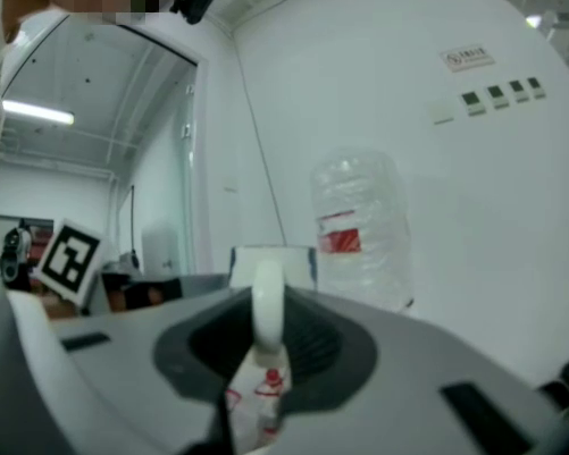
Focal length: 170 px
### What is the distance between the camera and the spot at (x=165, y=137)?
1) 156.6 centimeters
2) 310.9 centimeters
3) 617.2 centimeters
1) 156.6 centimeters

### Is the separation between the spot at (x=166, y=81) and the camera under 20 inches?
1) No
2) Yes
1) No

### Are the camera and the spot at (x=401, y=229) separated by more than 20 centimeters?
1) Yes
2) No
1) Yes

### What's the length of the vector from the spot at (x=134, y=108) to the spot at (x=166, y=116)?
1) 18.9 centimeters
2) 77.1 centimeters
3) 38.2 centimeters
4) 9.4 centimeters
2) 77.1 centimeters

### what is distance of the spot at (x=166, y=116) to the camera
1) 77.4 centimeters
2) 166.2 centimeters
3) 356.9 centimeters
2) 166.2 centimeters

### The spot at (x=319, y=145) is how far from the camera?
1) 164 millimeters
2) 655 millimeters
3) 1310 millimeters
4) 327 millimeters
2) 655 millimeters

